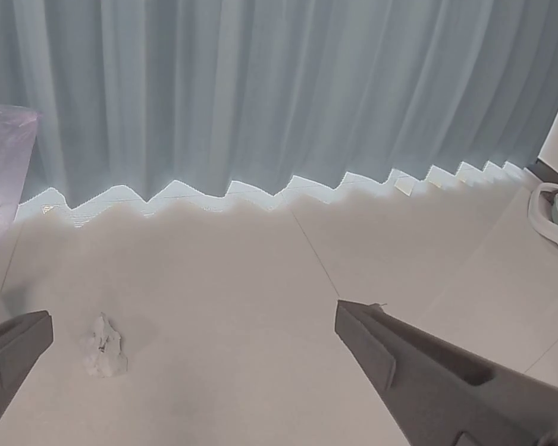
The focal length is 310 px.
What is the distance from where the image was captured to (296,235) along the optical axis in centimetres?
87.3

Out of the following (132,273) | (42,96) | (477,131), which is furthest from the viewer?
(477,131)

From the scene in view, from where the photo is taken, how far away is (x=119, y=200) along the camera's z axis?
0.824 metres

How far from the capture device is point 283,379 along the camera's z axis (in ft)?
1.892

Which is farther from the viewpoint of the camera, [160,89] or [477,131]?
[477,131]

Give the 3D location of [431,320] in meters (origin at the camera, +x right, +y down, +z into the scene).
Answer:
(0.354, 0.226, 0.705)

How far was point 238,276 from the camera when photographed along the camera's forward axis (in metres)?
0.734

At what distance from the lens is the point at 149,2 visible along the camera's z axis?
17.71 inches

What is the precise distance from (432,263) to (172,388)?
0.697 meters

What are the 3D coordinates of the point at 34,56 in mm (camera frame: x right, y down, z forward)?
(-489, -333, 439)

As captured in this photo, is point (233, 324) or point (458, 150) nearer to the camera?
point (233, 324)

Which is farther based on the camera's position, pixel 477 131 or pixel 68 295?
pixel 477 131

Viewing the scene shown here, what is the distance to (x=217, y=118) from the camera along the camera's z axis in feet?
2.321

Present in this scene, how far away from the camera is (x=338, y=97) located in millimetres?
784

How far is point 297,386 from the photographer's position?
570 mm

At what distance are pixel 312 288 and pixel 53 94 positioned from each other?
0.735 meters

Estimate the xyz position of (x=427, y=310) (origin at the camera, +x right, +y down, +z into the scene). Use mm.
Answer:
(351, 208, 725)

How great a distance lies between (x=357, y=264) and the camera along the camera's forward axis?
825mm

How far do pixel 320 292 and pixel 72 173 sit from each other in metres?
0.683

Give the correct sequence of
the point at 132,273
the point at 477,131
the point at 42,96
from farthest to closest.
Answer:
the point at 477,131 → the point at 132,273 → the point at 42,96

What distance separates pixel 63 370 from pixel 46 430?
118 mm

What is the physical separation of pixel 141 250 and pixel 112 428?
416 mm

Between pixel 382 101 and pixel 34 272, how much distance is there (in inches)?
40.00
